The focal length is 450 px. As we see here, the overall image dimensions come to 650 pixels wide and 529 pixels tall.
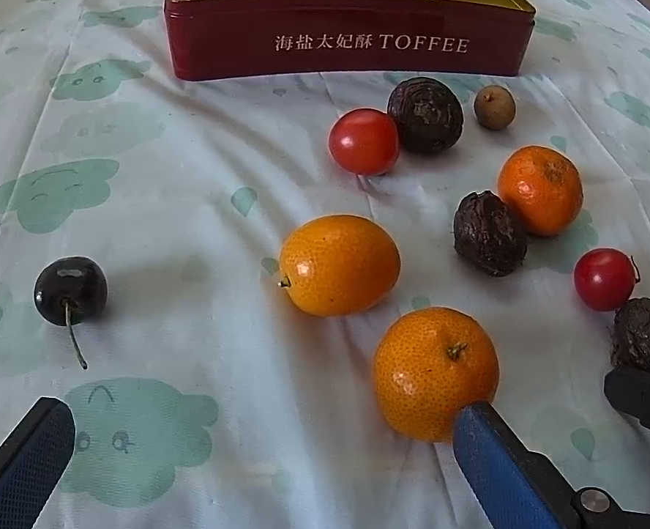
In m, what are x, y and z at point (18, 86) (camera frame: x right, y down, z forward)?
(-0.201, -0.123, 0.233)

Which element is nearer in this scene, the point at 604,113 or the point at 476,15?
the point at 476,15

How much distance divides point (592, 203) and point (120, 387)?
24.2cm

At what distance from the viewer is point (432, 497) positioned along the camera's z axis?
0.13m

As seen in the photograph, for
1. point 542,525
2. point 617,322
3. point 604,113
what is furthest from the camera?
point 604,113

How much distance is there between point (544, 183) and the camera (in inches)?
6.91

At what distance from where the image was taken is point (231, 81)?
9.43 inches

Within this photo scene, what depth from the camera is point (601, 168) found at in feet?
0.77

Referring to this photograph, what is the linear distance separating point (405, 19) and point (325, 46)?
5.0 cm

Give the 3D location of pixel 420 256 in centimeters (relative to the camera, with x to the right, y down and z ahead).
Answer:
(3.9, -0.3, 18.2)

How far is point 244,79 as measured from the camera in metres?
0.24

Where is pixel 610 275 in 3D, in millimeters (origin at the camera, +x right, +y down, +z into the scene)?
(120, 4, 161)

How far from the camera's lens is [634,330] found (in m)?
0.15

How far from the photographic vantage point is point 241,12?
8.28 inches

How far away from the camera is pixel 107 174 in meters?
0.19

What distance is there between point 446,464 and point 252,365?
7.4 cm

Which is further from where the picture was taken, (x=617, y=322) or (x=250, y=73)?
(x=250, y=73)

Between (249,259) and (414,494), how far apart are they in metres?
0.10

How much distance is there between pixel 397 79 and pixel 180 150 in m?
0.14

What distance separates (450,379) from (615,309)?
3.95 inches

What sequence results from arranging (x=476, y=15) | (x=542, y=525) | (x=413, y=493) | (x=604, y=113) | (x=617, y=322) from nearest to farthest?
(x=542, y=525)
(x=413, y=493)
(x=617, y=322)
(x=476, y=15)
(x=604, y=113)

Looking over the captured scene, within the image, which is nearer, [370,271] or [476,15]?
[370,271]

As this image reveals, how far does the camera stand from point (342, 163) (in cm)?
19.6
